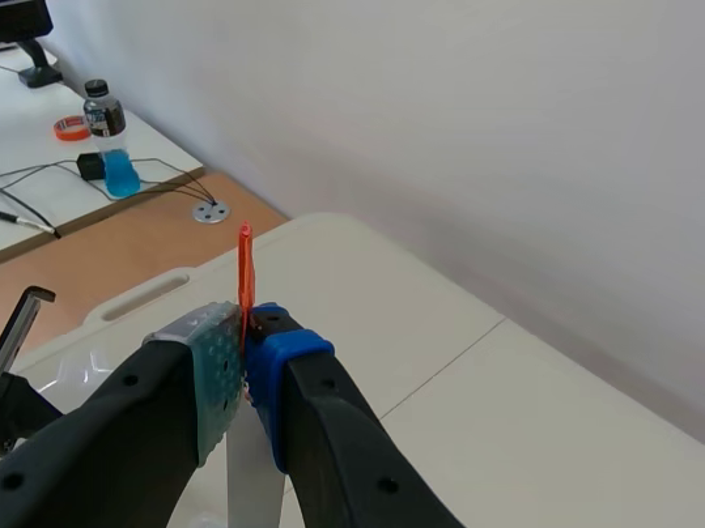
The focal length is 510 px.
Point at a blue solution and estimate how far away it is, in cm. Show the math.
Position in the image: (122, 177)
Endpoints: (114, 151), (126, 196)
Size in pixels = sqrt((126 - 114)^2 + (196 - 151)^2) = 47 px
Physical size: about 9.1 cm
Depth = focal length * physical size / size in pixels = 510 * 9.1 / 47 = 98.7 cm
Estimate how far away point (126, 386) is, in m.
0.088
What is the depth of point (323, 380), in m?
0.094
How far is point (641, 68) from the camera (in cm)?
44.9
